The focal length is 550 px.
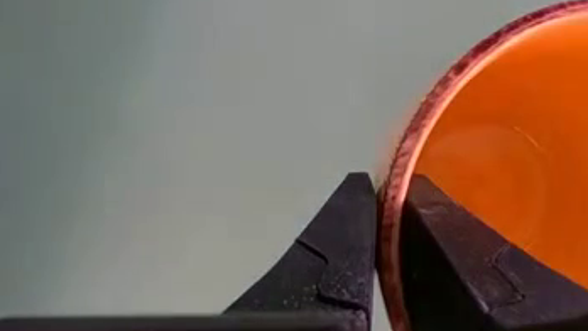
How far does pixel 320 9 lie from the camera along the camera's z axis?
28.5cm

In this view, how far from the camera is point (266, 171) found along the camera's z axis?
0.30 meters

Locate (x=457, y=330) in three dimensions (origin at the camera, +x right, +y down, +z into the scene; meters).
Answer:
(0.021, 0.021, 0.070)

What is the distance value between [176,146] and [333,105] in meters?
0.09

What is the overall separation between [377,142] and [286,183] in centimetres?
5.4

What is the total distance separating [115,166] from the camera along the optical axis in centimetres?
30.2

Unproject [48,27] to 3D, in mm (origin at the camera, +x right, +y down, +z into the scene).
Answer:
(-127, -72, 291)

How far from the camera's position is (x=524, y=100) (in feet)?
0.44

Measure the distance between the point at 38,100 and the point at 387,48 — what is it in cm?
18.6

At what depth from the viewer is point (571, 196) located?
143 millimetres

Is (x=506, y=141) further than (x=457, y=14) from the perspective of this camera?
No

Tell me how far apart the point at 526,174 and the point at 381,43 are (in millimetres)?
154

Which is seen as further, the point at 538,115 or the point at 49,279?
the point at 49,279

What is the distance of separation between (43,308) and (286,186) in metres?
0.15

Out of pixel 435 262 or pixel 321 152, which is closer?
pixel 435 262

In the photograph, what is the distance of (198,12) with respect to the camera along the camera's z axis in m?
0.29

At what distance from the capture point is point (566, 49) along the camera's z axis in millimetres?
110

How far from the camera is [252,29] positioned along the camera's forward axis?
0.29 meters

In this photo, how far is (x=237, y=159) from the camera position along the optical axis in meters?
0.30

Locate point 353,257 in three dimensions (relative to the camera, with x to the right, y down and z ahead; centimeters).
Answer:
(0.8, 1.2, 7.2)

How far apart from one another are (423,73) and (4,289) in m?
0.25

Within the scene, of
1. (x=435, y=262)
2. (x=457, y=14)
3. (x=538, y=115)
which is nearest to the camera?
(x=435, y=262)

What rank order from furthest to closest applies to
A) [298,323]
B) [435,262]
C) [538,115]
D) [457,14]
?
[457,14], [538,115], [435,262], [298,323]
